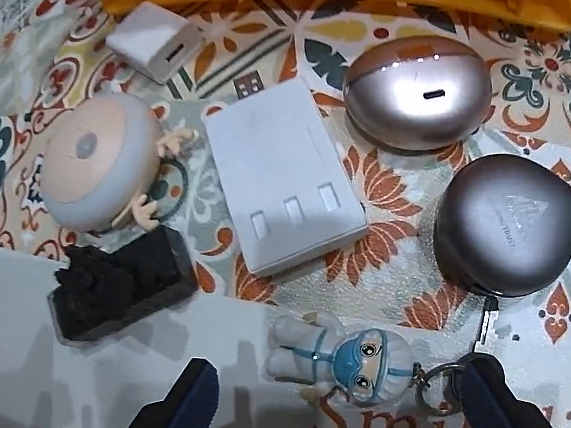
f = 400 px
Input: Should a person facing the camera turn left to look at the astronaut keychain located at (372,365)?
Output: yes
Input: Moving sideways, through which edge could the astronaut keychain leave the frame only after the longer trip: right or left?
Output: left
